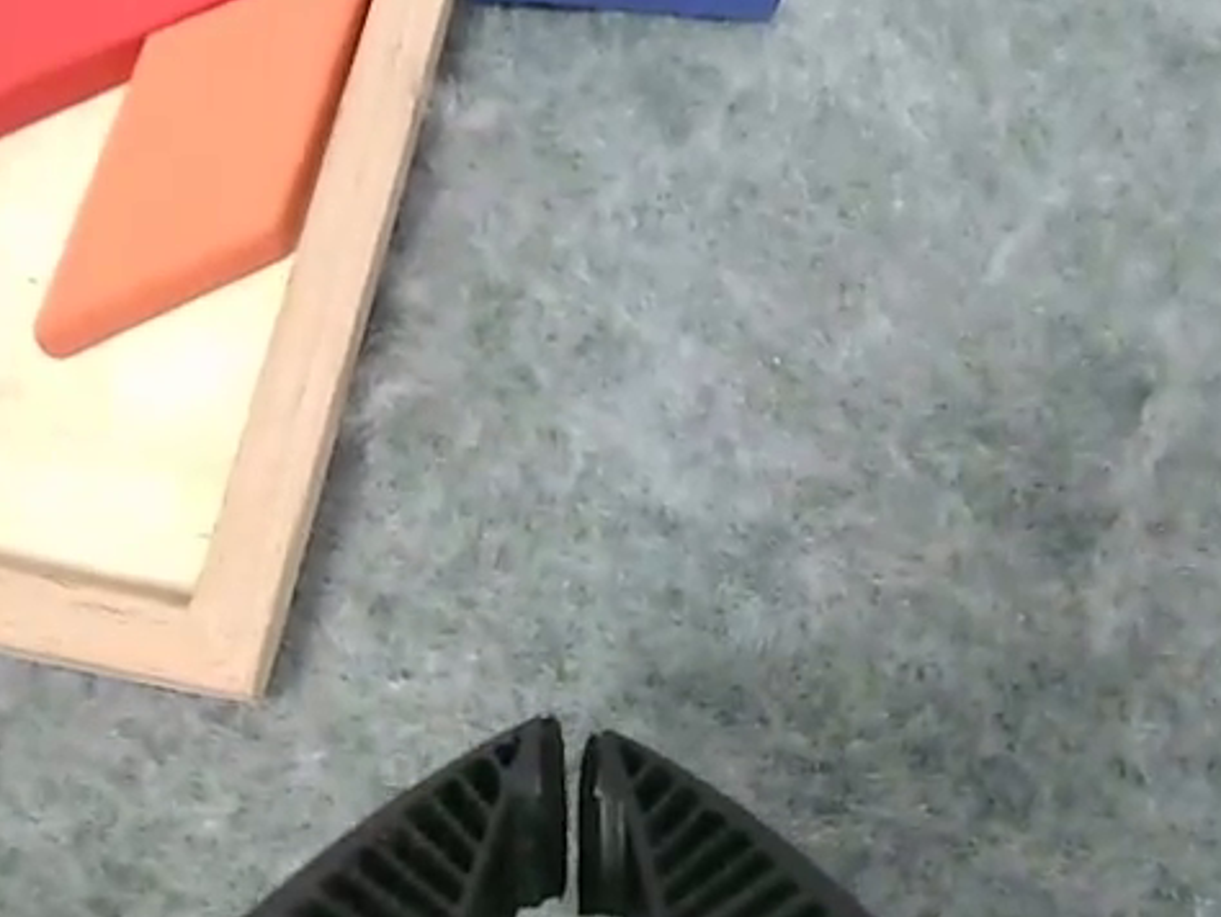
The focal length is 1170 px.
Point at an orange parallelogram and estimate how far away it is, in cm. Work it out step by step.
Position in the image: (209, 153)
Edge pixels: (116, 119), (313, 195)
Size in the image = √((313 − 116)² + (195 − 119)²) = 211 px
Real size ≈ 2.9 cm
Depth = focal length × real size ÷ size in the image = 1170 × 2.9 ÷ 211 = 16.1 cm
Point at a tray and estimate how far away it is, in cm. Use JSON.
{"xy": [297, 462], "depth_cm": 15.7}
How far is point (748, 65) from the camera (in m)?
0.188
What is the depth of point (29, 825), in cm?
15.1
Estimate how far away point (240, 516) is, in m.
0.155
